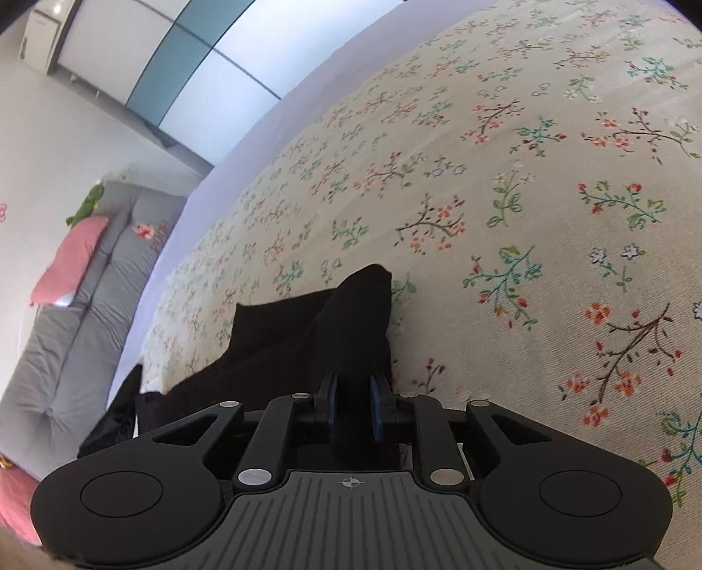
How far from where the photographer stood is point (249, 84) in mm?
1393

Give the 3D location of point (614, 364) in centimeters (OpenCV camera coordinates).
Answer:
(9.3, 2.1, 8.9)

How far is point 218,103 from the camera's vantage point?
1.492 metres

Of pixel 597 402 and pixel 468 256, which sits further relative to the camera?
pixel 468 256

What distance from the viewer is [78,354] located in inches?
34.61

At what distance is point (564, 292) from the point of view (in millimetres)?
116

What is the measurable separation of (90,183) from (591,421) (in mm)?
2035

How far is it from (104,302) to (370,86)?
122.6cm

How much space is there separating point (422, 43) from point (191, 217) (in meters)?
0.960

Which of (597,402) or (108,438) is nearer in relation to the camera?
(597,402)

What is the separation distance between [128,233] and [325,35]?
1.295 m

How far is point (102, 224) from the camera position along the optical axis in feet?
3.563

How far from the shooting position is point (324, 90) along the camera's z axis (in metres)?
0.623

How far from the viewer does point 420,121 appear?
10.40 inches

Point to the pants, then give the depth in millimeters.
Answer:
(346, 333), 144 millimeters

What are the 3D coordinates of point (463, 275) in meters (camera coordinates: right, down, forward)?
(0.055, -0.015, 0.159)

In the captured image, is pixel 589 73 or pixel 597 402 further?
pixel 589 73

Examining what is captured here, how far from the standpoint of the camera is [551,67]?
176 millimetres
